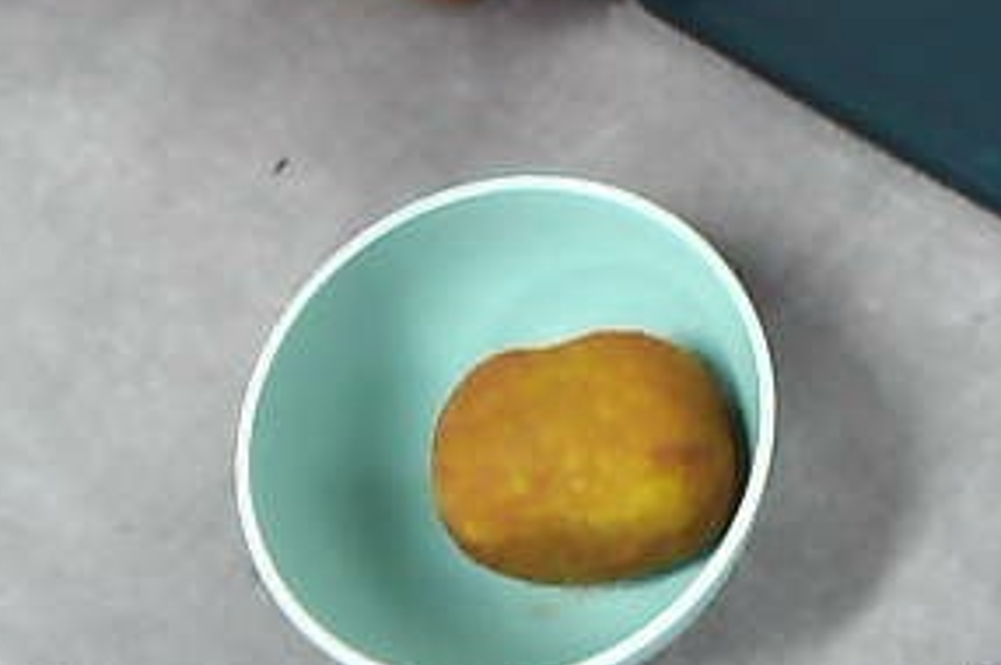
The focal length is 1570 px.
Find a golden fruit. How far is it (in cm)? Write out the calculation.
Position in the image: (589, 449)
Edges: (563, 341), (611, 581)
Apparent size = √((611 − 563)² + (581 − 341)²) = 245 px
Actual size ≈ 5.5 cm
Depth = focal length × actual size ÷ apparent size = 1570 × 5.5 ÷ 245 = 35.2 cm
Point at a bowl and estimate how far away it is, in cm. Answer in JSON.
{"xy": [379, 456], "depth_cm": 38.6}
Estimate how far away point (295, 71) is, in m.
0.468
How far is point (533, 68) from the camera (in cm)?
44.4
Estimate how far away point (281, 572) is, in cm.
34.0
